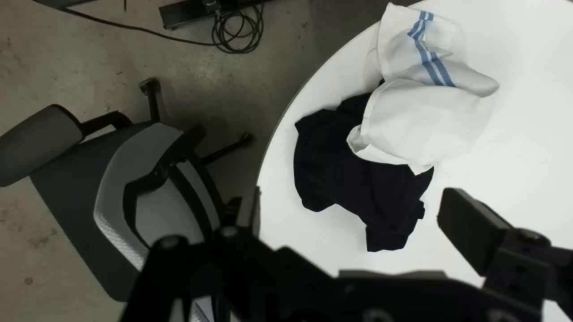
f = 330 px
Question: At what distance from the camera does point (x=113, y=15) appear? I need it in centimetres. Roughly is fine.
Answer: 115

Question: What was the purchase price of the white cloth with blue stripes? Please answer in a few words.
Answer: Cannot tell from the photo.

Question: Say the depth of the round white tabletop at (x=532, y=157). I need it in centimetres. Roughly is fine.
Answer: 62

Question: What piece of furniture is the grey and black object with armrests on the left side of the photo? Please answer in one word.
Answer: Chair

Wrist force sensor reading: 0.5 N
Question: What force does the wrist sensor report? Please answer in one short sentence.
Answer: The wrist force sensor reports 0.5 N.

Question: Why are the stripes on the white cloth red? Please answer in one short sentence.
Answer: The stripes on the white cloth are blue, not red.

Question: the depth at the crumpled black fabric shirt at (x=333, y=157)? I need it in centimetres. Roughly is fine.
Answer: 58

